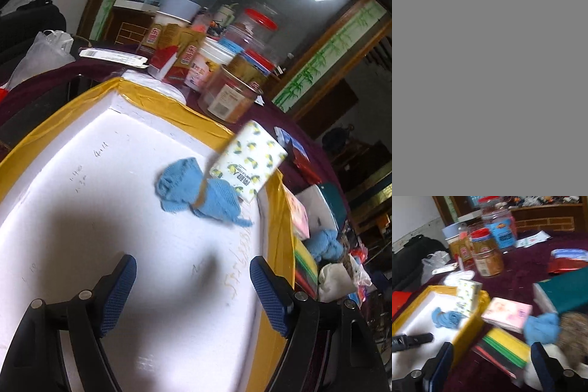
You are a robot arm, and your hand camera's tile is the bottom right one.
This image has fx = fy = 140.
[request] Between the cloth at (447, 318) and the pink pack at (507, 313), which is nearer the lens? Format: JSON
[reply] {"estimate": "pink pack"}
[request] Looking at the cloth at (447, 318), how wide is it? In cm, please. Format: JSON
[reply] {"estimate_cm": 3.7}
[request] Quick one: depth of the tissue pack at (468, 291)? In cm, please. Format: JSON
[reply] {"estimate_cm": 29.8}
